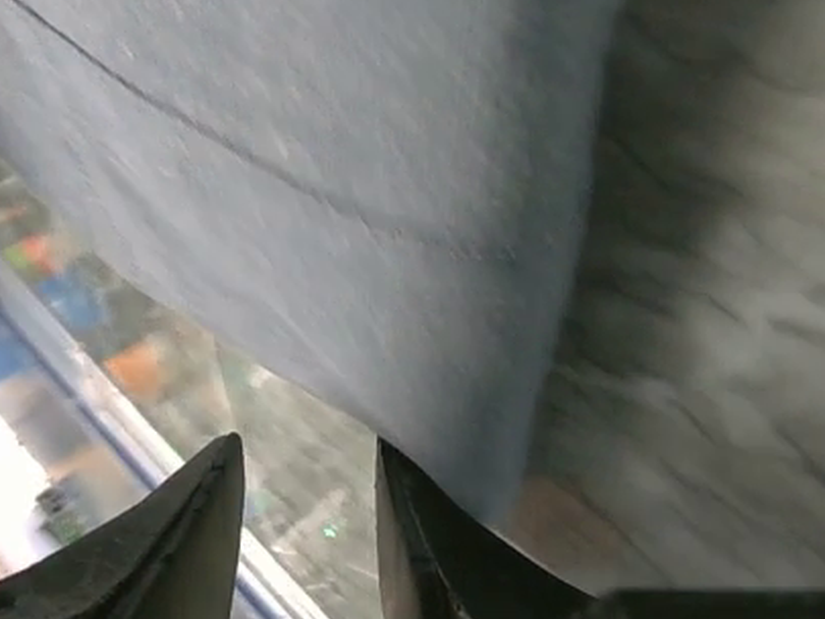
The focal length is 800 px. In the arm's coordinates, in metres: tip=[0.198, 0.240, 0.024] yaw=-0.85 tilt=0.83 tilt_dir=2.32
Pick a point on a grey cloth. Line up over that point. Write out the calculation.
Grey cloth: at (304, 92)
Spot straight below the gripper: (349, 421)
Error right in the image ≈ -0.010 m
Error up in the image ≈ 0.066 m
Image right, in the arm's axes = (cos(yaw), sin(yaw)) = (cos(-0.85), sin(-0.85)) = (0.660, -0.751)
Image up, in the arm's axes = (-sin(yaw), cos(yaw)) = (0.751, 0.660)
Move = error right * image right + error up * image up = -0.010 * (0.660, -0.751) + 0.066 * (0.751, 0.660) = (0.043, 0.051) m
New position = tip + move = (0.198, 0.240) + (0.043, 0.051) = (0.241, 0.291) m
Distance to move = sqrt(0.043^2 + 0.051^2) = 0.067 m
Lined up before moving (within 0.02 m)? 0.067 >= 0.02, so no
